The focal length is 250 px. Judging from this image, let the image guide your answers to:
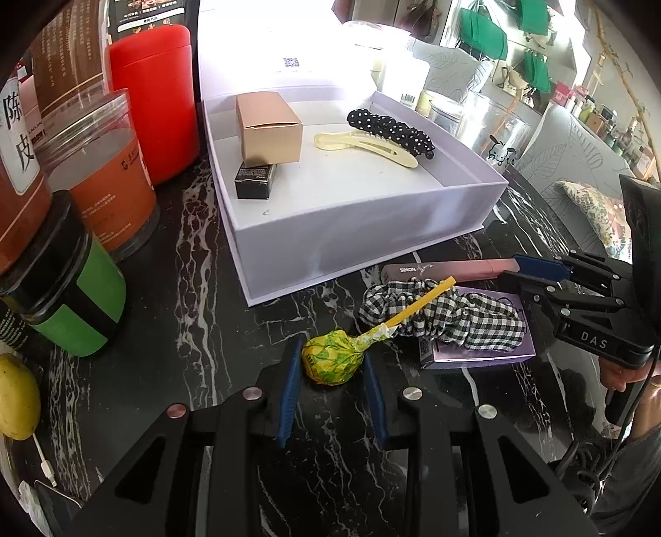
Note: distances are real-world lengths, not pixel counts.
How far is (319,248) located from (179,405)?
9.7cm

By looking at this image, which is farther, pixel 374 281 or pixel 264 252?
pixel 374 281

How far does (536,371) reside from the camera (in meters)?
0.14

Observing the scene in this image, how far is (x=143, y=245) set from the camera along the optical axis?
153 mm

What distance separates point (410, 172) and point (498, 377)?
0.21 metres

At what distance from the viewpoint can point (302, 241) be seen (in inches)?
4.68

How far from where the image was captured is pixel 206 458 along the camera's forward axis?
90mm

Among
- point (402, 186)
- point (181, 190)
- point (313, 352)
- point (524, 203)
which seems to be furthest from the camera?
point (524, 203)

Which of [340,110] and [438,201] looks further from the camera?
[340,110]

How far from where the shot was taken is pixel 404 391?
0.08m

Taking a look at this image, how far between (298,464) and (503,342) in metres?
0.12

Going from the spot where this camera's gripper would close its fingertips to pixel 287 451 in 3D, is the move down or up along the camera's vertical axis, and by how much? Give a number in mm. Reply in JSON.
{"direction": "down", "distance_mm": 48}

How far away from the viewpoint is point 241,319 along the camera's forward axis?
135 mm

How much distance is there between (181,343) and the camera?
121mm

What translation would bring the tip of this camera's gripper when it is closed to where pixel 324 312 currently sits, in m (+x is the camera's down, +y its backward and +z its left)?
(-0.016, -0.015, 0.002)

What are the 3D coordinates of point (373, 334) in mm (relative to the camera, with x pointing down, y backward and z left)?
(24, -108, -20)

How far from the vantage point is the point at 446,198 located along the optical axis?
0.14 m

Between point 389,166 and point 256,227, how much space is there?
198mm

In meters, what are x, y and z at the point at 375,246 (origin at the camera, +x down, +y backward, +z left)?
(-0.020, -0.153, -0.028)

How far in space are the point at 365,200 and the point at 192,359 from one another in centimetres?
12.2

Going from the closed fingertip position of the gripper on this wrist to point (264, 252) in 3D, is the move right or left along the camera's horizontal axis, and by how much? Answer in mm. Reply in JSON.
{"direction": "left", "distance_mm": 29}

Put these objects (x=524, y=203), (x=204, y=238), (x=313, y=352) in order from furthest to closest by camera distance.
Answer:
(x=524, y=203) > (x=204, y=238) > (x=313, y=352)

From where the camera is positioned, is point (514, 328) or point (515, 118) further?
point (515, 118)

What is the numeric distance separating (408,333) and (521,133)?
256 millimetres

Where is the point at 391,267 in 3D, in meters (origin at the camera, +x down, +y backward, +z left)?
(-0.008, -0.159, -0.040)

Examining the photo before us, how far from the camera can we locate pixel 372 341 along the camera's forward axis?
108mm

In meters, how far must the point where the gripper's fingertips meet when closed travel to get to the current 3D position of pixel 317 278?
0.04
